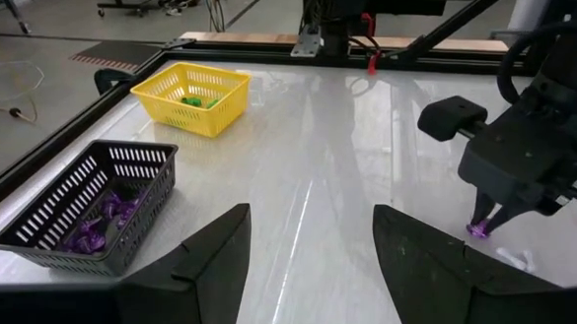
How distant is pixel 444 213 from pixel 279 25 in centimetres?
323.4

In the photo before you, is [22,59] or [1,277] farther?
[22,59]

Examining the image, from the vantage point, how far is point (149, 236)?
334mm

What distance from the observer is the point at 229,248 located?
0.078m

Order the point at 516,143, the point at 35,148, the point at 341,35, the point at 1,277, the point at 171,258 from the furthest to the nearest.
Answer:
the point at 341,35
the point at 35,148
the point at 1,277
the point at 516,143
the point at 171,258

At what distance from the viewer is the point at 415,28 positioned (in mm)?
1048

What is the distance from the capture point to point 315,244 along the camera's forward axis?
32.0 cm

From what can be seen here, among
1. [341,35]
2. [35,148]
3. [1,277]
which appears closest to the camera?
[1,277]

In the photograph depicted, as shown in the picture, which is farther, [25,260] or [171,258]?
[25,260]

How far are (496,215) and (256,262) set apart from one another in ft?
0.742

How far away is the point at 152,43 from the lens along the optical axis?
317.7 centimetres

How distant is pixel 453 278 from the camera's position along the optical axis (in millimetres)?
65

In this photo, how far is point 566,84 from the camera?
0.218 m

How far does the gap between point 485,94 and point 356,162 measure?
0.290 metres

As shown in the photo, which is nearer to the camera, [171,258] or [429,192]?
[171,258]

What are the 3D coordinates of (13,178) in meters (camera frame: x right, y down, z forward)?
(-0.351, 0.021, 0.398)

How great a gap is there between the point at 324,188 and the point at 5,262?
34.3cm

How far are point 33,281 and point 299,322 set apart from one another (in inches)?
10.20

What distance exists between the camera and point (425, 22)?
3.332 ft

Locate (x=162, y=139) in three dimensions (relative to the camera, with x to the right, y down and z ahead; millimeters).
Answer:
(-188, -34, 471)

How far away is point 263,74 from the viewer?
616mm

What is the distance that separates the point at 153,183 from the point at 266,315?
170mm

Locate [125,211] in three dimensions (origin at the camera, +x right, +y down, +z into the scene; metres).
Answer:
(-0.183, 0.055, 0.356)
